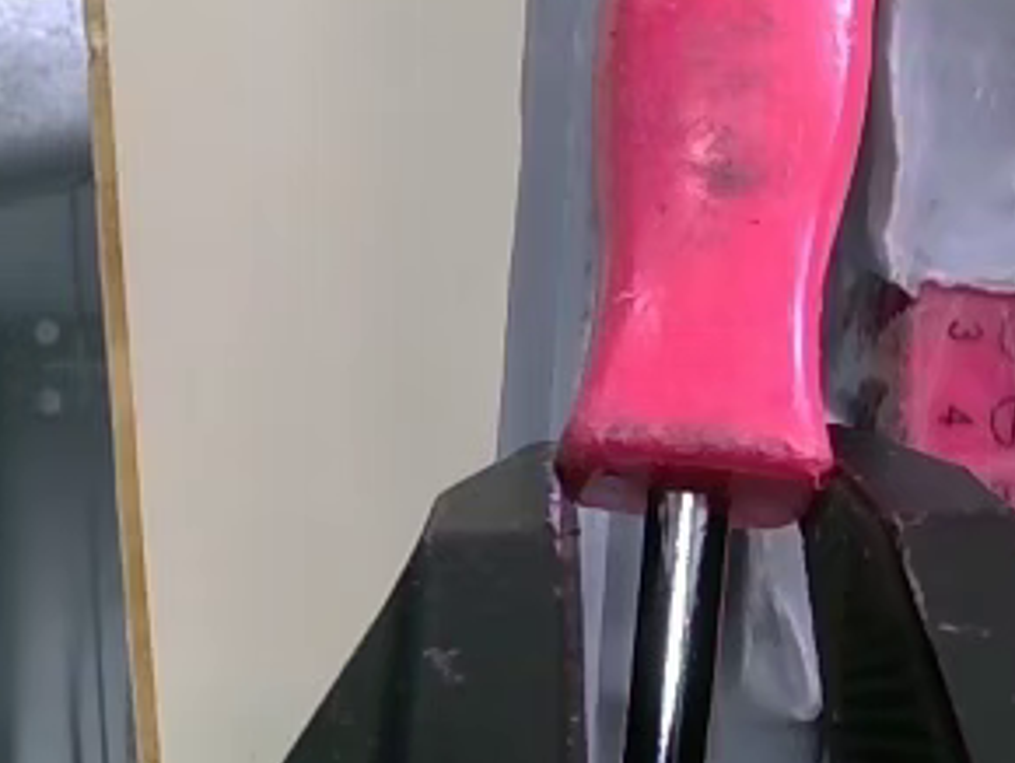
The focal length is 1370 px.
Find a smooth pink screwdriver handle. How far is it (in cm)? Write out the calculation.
Pixel: (729, 78)
Edges: (603, 6), (864, 32)
Size in the image = √((864 - 603)² + (32 - 6)²) = 262 px
Physical size ≈ 1.9 cm
Depth = focal length · physical size / size in the image = 1370 · 1.9 / 262 = 9.9 cm
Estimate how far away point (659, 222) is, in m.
0.095
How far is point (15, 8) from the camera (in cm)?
27.2
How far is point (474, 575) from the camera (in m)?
0.075
